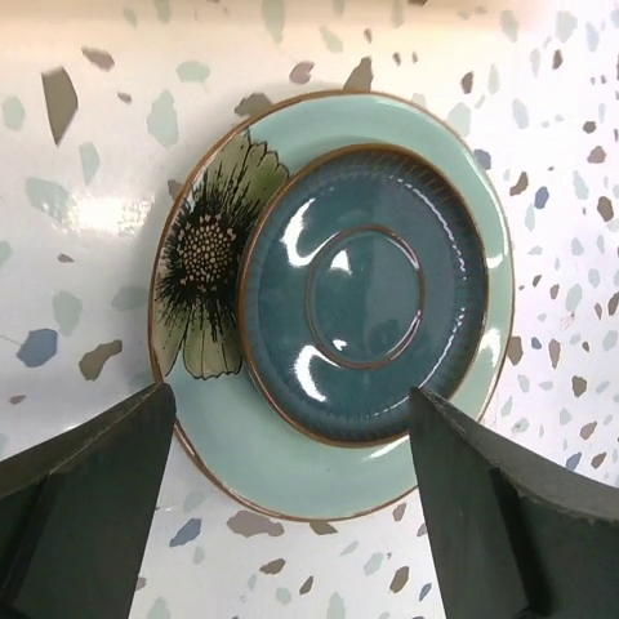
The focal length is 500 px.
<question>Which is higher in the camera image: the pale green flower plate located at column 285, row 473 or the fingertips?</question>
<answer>the fingertips</answer>
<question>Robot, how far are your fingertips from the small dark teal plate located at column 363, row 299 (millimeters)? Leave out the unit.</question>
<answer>103</answer>
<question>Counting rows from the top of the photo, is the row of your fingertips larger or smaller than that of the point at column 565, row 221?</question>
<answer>larger</answer>
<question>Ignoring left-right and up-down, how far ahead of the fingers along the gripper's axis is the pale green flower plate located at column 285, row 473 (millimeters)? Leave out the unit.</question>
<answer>17</answer>
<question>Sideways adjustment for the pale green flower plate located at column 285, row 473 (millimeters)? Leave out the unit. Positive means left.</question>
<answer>6</answer>
